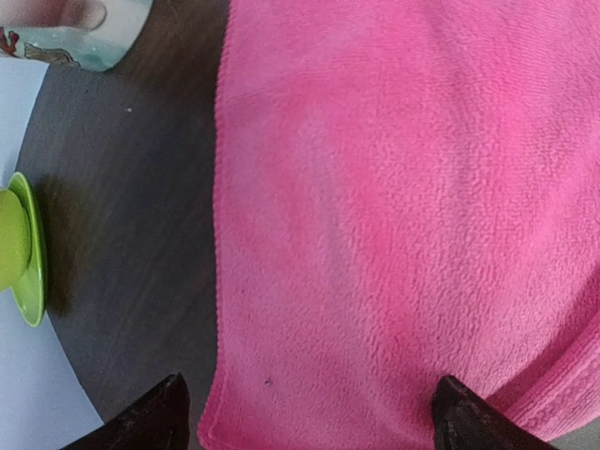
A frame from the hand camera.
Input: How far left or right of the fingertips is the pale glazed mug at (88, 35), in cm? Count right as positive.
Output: -12.1
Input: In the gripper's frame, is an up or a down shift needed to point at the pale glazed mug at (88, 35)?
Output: up
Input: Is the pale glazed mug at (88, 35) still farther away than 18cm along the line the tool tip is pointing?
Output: no
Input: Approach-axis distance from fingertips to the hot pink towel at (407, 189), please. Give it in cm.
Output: 2.8
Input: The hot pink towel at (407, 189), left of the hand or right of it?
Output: right
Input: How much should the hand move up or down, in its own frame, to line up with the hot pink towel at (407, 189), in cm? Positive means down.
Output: -6.1
